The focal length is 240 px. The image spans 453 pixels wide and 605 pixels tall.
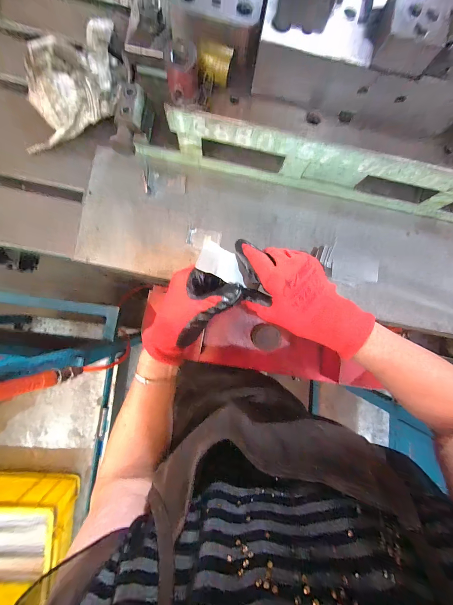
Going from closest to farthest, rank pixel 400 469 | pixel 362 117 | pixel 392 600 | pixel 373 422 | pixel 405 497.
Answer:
pixel 392 600 < pixel 405 497 < pixel 400 469 < pixel 362 117 < pixel 373 422

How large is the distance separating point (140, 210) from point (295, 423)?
424 mm

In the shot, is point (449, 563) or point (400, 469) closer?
point (449, 563)

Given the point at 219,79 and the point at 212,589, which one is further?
the point at 219,79

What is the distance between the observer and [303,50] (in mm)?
287

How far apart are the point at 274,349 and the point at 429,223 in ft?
1.335

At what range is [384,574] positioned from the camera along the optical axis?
5.60 inches

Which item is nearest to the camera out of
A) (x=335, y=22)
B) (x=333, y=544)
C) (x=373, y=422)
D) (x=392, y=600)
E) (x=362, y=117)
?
(x=392, y=600)

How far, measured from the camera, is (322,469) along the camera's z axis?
0.209 meters

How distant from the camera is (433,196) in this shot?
1.400 ft

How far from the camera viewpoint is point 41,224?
2.100 ft

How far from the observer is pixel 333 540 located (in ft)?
0.529

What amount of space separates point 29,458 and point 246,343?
0.679 m

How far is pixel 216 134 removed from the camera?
0.371m

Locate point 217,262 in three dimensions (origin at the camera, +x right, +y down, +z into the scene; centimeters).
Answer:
(-1.1, -4.8, 29.4)

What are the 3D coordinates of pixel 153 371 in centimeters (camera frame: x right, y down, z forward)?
(-9.3, 8.7, 30.8)

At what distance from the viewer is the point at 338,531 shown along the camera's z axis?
0.544ft

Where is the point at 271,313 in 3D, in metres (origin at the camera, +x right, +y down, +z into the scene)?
(0.049, 0.012, 0.270)

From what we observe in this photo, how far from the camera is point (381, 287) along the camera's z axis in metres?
0.488

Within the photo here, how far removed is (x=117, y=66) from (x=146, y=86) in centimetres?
11.0

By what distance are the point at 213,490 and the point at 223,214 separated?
41.6 cm

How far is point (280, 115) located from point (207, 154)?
142 millimetres

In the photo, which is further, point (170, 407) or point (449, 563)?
point (170, 407)
